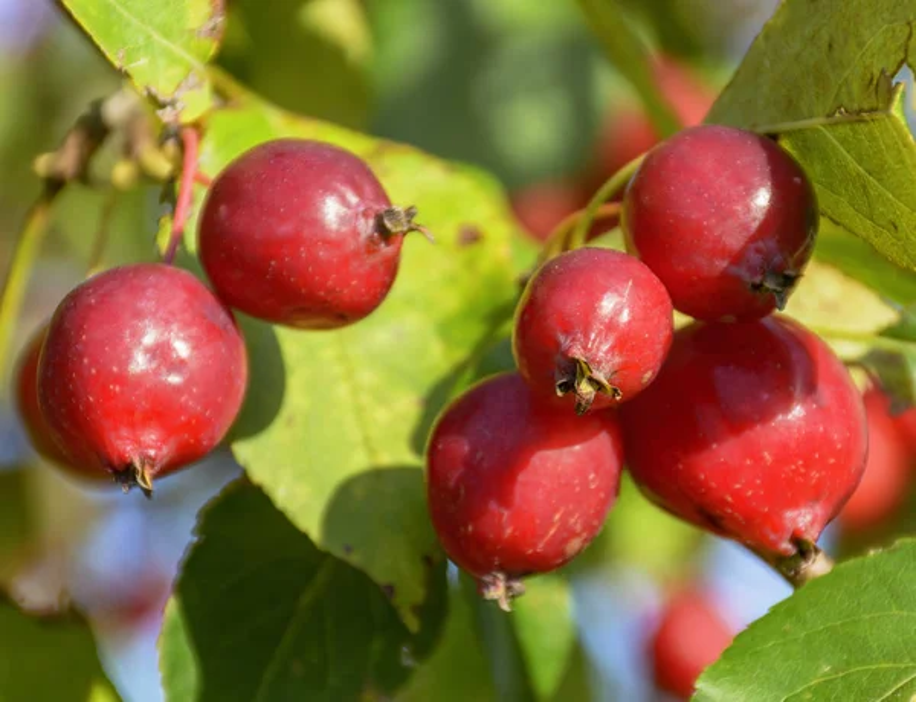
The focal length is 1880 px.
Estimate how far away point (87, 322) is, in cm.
17.2
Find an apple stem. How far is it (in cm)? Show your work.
Location: (183, 191)
Edge pixels: (170, 264), (193, 127)
Apparent size = sqrt((193 - 170)^2 + (264 - 127)^2) = 139 px
Real size: about 1.5 cm
Depth = focal length * real size / apparent size = 1880 * 1.5 / 139 = 20.3 cm
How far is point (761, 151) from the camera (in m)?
0.174
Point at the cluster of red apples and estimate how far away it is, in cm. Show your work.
Location: (657, 382)
Edge pixels: (478, 579), (817, 208)
Apparent size = sqrt((817 - 478)^2 + (579 - 208)^2) = 503 px
Real size: about 4.8 cm
Depth = focal length * real size / apparent size = 1880 * 4.8 / 503 = 17.9 cm
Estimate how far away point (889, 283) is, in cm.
22.3
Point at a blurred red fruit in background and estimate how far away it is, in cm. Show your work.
Location: (880, 467)
Edge pixels: (870, 527), (889, 399)
Apparent size = sqrt((889 - 870)^2 + (527 - 399)^2) = 129 px
Real size: about 2.0 cm
Depth = focal length * real size / apparent size = 1880 * 2.0 / 129 = 29.1 cm
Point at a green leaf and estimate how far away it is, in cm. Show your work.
Location: (376, 363)
Edge pixels: (348, 560), (403, 148)
Apparent size = sqrt((403 - 348)^2 + (560 - 148)^2) = 416 px
Real size: about 4.6 cm
Depth = focal length * real size / apparent size = 1880 * 4.6 / 416 = 20.8 cm
